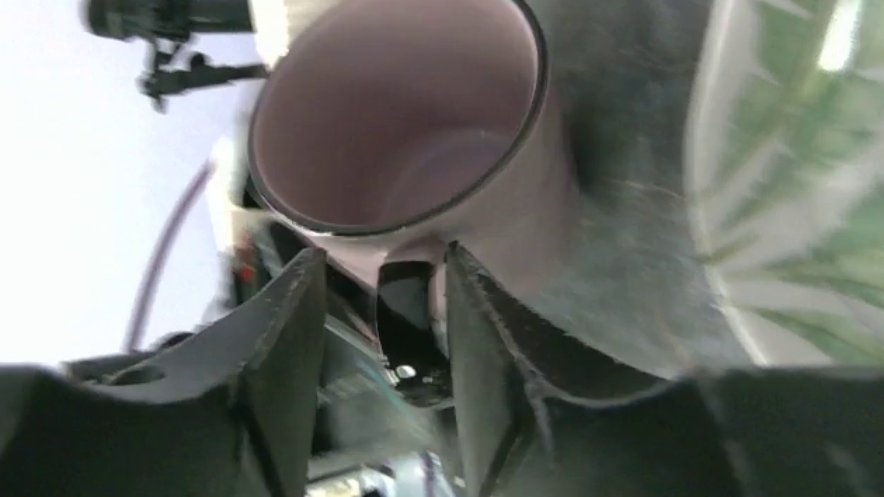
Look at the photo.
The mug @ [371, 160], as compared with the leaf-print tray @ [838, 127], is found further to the left in the image.
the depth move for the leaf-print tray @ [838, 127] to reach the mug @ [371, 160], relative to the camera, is farther
